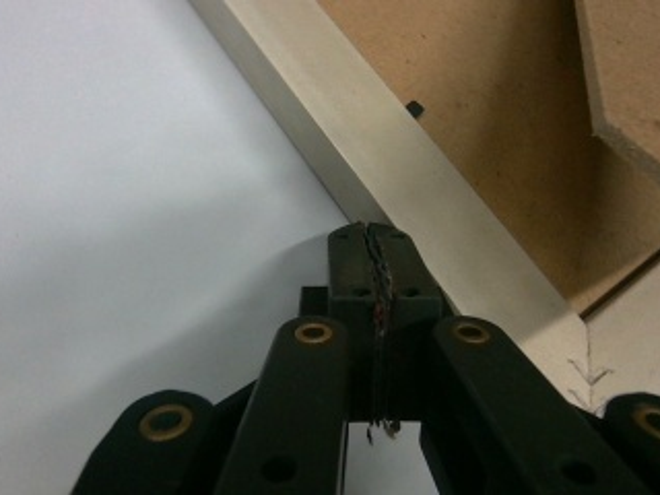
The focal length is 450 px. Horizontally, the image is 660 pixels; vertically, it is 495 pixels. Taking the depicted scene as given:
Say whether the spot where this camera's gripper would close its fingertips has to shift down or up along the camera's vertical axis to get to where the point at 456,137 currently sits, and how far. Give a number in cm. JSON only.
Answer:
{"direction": "up", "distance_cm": 4.9}

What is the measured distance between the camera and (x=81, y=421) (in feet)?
0.38

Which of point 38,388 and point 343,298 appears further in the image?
point 38,388

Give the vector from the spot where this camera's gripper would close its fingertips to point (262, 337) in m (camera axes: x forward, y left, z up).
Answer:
(0.020, 0.028, -0.019)

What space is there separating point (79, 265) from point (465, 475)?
4.65 inches

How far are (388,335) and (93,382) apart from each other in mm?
88

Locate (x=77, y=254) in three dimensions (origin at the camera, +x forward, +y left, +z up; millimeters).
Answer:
(132, 75, -2)

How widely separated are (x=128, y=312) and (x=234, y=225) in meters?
0.04

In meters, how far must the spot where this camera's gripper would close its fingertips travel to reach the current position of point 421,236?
0.02

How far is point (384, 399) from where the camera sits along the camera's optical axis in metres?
0.08

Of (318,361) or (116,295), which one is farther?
(116,295)

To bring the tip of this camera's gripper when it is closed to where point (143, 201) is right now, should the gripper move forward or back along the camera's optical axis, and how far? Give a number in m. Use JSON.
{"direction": "forward", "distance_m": 0.027}

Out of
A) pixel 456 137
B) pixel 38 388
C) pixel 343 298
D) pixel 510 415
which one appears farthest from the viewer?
pixel 456 137

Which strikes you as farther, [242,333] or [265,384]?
[242,333]

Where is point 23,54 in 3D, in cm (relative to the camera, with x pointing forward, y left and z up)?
(15.1, 10.5, 6.6)

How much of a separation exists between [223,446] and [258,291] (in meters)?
0.08

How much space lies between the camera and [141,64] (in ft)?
0.52

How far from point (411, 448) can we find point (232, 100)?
12.7 cm

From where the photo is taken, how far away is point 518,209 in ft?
0.53

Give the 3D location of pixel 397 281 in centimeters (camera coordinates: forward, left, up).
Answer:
(8.3, -1.2, -0.6)

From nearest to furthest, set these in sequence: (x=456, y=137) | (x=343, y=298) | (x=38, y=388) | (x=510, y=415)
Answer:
(x=510, y=415), (x=343, y=298), (x=38, y=388), (x=456, y=137)

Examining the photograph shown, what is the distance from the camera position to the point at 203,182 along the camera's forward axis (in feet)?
0.48

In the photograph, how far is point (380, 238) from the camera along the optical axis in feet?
0.33

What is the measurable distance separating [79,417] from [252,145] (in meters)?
0.10

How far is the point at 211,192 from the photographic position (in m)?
0.15

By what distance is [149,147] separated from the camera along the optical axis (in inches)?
5.81

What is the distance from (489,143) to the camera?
0.17 m
